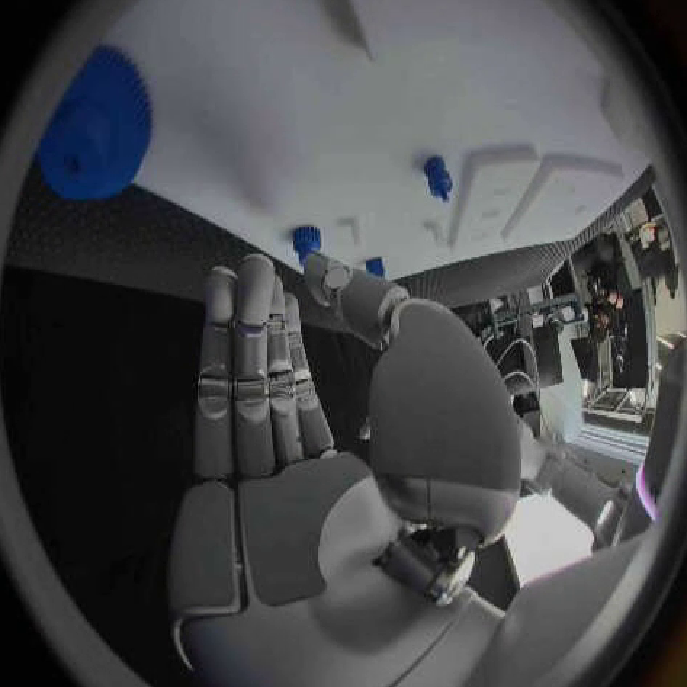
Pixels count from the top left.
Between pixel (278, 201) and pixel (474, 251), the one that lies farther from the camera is pixel (474, 251).
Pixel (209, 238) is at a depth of 11.9 cm.
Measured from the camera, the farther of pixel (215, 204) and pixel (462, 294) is pixel (462, 294).
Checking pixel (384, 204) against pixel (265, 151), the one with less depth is pixel (265, 151).
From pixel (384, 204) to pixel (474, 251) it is 15.8 cm.
